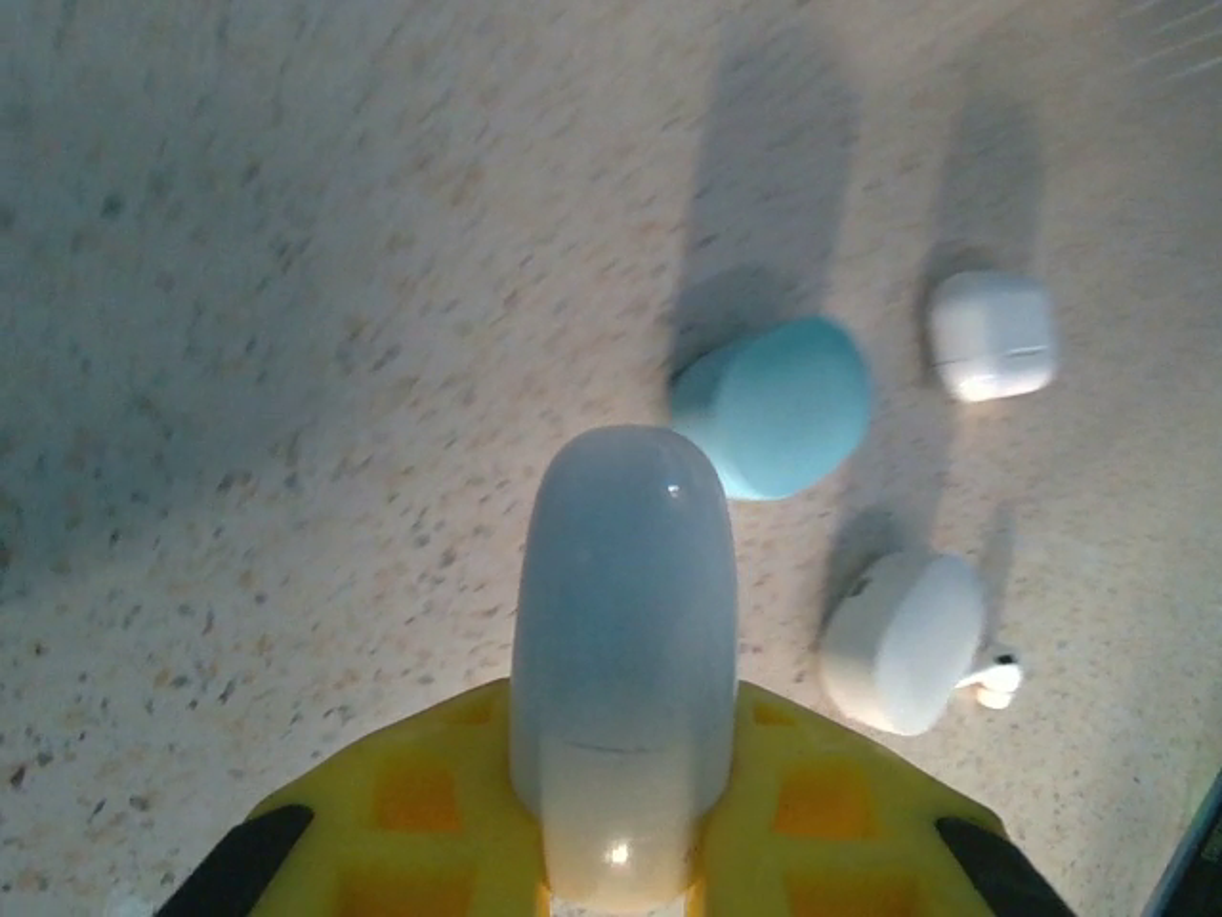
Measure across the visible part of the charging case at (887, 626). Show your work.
True size ≈ 4.3 cm
Opposite edges: (845, 598), (963, 676)
Apparent size = sqrt((963 - 845)^2 + (676 - 598)^2) = 141 px
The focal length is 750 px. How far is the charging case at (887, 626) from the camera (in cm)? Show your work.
Distance from the camera = focal length * true size / apparent size = 750 * 4.3 / 141 = 22.9 cm
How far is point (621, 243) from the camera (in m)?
0.188
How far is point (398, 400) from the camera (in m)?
0.156
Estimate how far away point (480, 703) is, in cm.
7.5
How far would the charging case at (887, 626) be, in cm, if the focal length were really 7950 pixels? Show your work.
Distance from the camera = focal length * true size / apparent size = 7950 * 4.3 / 141 = 242.4 cm
